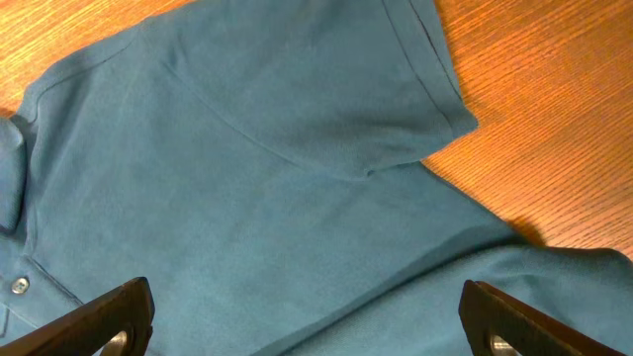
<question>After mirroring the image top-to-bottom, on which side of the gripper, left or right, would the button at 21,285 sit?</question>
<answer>left</answer>
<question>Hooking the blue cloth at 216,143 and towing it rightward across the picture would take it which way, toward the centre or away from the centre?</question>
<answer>toward the centre</answer>
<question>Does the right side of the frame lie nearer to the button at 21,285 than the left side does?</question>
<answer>no</answer>
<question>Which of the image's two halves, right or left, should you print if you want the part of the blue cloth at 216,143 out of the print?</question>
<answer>right</answer>
